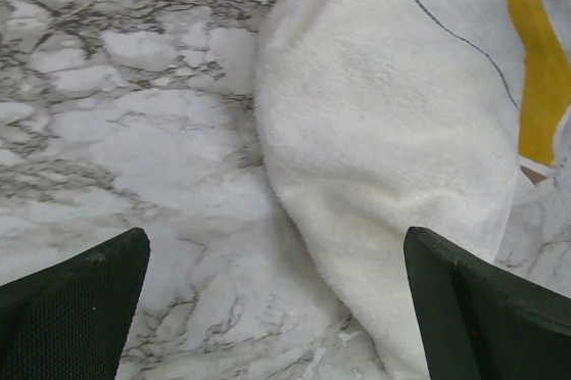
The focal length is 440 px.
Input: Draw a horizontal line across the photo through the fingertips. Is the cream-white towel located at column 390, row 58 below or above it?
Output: above
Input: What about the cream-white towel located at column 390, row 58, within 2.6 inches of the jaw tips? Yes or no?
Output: no
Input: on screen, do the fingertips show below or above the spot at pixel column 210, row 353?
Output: above
